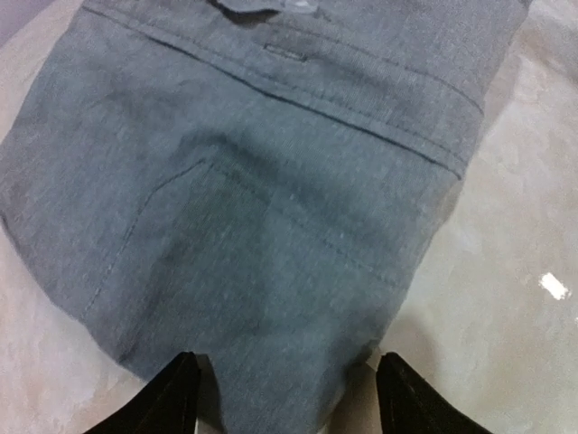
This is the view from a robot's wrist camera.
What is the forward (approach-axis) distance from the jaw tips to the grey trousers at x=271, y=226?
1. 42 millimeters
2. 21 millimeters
1
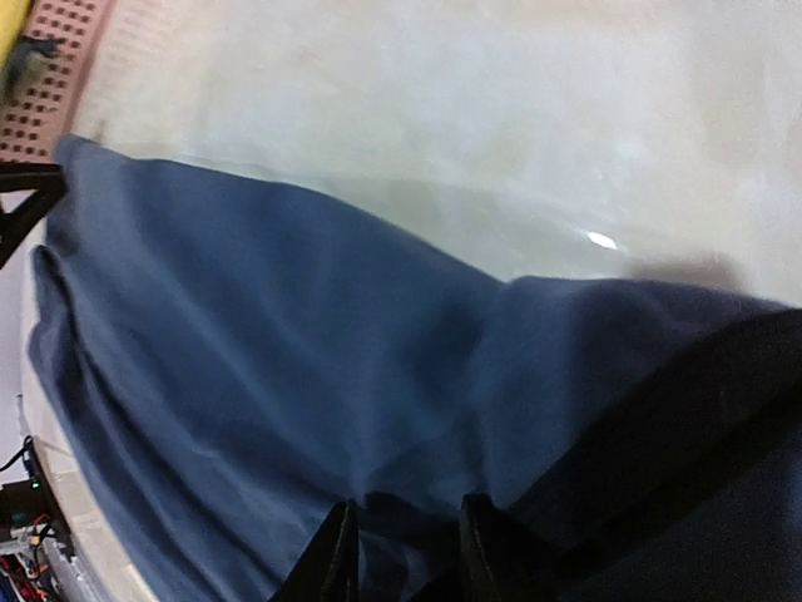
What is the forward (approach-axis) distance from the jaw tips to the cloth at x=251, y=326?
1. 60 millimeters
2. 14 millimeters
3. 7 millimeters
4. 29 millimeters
1
